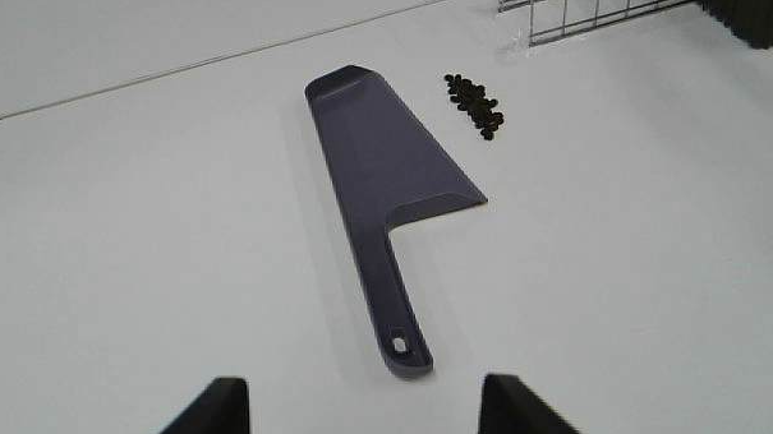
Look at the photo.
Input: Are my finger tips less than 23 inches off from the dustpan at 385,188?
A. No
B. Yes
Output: B
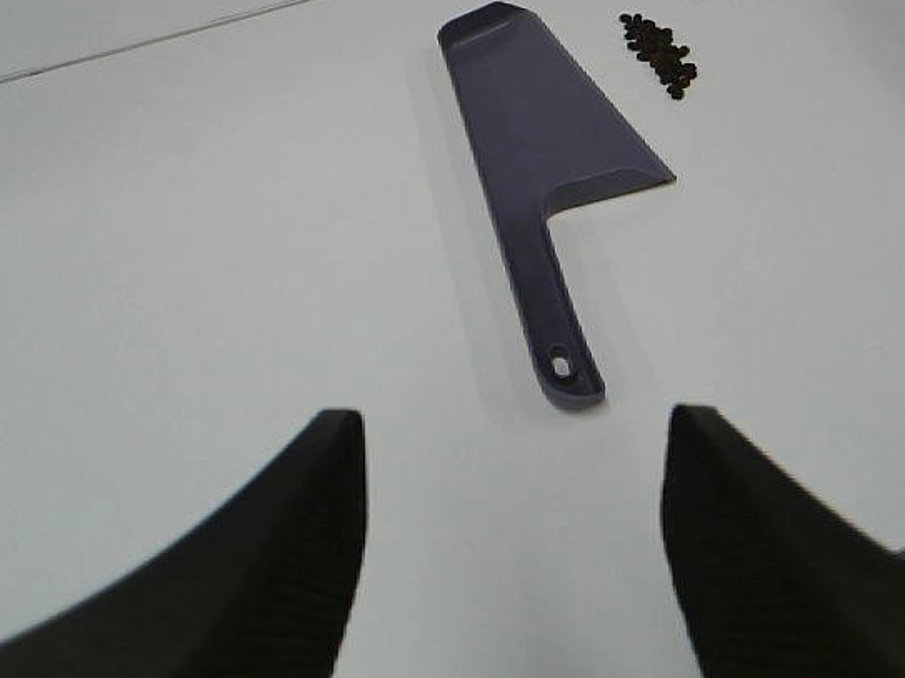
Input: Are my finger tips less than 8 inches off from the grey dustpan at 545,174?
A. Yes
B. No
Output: B
